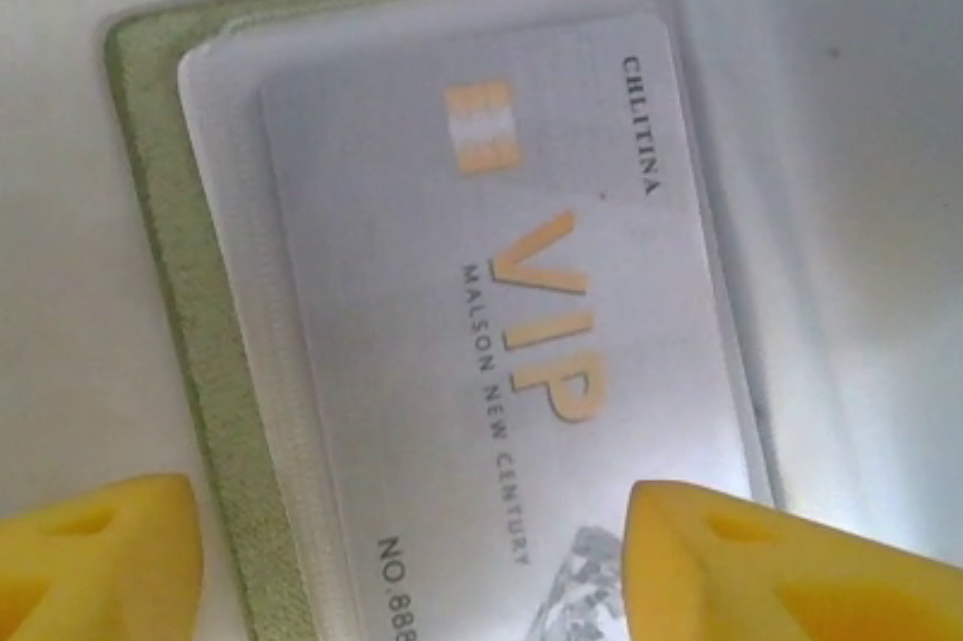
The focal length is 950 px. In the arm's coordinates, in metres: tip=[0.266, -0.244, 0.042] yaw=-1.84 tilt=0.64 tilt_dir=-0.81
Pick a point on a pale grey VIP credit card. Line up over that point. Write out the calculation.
Pale grey VIP credit card: pixel (495, 318)
Where the gripper would land: (334, 467)
Offset right in the image ≈ 0.020 m
Offset up in the image ≈ 0.019 m
Image right, in the arm's axes = (cos(yaw), sin(yaw)) = (cos(-1.84), sin(-1.84)) = (-0.266, -0.964)
Image up, in the arm's axes = (-sin(yaw), cos(yaw)) = (0.964, -0.266)
Move = offset right × image right + offset up × image up = 0.020 × (-0.266, -0.964) + 0.019 × (0.964, -0.266) = (0.013, -0.024) m
New position = tip + move = (0.266, -0.244) + (0.013, -0.024) = (0.279, -0.268) m
Distance to move = √(0.013² + (-0.024)²) = 0.027 m
Lined up before moving (within 0.02 m)? 0.027 ≥ 0.02, so no
